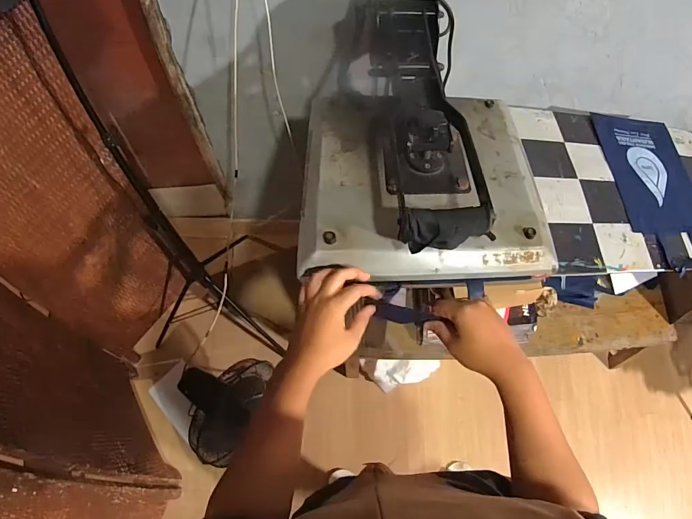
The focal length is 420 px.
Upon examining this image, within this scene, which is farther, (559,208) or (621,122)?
(621,122)

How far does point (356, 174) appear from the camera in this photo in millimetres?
637

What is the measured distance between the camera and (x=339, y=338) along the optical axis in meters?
0.486

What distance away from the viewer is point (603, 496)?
4.059ft

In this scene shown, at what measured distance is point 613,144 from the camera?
93.9 cm

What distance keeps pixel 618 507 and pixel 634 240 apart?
3.962ft

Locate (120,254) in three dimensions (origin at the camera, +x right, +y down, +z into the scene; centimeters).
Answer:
(-71.7, -0.3, 118.4)

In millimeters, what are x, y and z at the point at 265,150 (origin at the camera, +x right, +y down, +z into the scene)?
(-280, -373, 1385)

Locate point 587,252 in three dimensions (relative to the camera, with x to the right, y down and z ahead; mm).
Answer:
(521, -8, 793)

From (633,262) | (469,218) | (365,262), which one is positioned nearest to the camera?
(469,218)

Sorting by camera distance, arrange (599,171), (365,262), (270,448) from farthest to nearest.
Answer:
(599,171)
(365,262)
(270,448)

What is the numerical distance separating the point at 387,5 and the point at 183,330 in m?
1.414

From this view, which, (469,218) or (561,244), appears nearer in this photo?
(469,218)

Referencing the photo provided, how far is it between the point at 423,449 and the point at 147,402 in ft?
3.452

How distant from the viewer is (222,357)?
148.9cm

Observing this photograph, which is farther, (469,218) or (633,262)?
(633,262)

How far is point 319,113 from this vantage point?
0.730m

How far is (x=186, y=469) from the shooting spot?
54.45 inches

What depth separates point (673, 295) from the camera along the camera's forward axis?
1163mm

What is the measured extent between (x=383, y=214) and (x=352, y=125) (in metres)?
0.200

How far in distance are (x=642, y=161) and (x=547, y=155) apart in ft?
1.065

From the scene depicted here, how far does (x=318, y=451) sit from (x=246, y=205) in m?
1.017

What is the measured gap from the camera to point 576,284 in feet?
4.128
